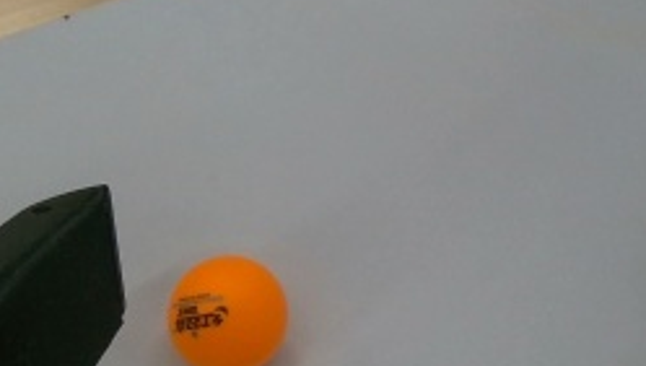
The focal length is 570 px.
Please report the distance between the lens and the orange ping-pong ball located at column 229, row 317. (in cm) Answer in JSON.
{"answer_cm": 17.3}

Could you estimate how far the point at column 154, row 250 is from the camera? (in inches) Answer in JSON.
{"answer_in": 8.9}

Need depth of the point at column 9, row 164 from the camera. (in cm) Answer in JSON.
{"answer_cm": 23.9}

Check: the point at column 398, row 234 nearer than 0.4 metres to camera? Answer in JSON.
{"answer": true}

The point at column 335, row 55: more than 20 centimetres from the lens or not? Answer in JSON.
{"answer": true}

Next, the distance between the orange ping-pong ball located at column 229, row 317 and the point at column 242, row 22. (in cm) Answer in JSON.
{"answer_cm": 19.9}

